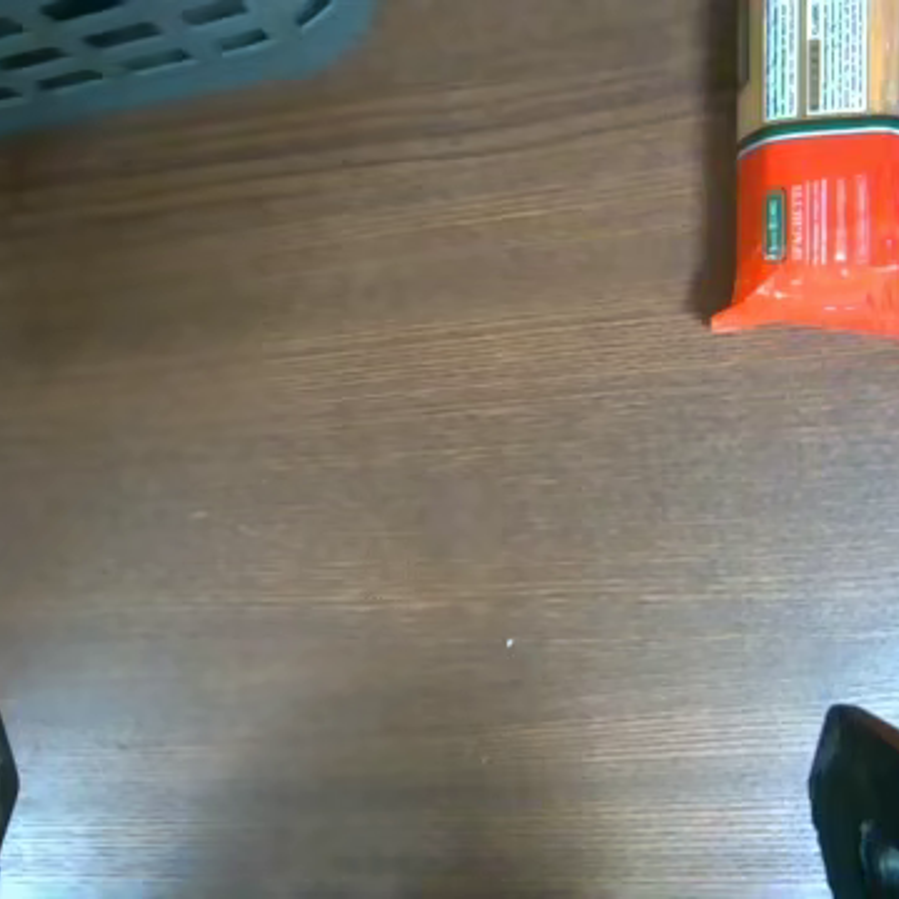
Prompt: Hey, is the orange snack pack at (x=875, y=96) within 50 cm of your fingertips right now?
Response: yes

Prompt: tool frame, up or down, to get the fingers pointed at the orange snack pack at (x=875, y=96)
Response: up

